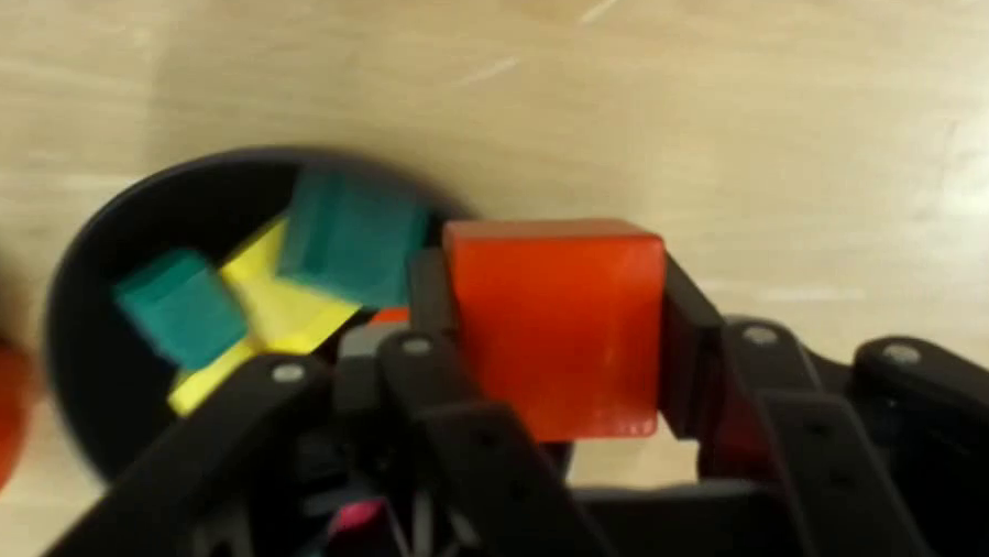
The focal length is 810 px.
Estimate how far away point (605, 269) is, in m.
0.14
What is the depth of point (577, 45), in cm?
26.9
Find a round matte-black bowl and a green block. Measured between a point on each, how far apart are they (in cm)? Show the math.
Round matte-black bowl: pixel (206, 203), depth ≈ 26.4 cm
Green block: pixel (176, 302), depth ≈ 24.8 cm
Gap across the image ≈ 3.2 cm
Depth gap = 26.4 - 24.8 = 1.6 cm
Total distance = √(gap across the image² + depth gap²) = √(3.2² + 1.6²) = 3.6 cm
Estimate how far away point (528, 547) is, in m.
0.08
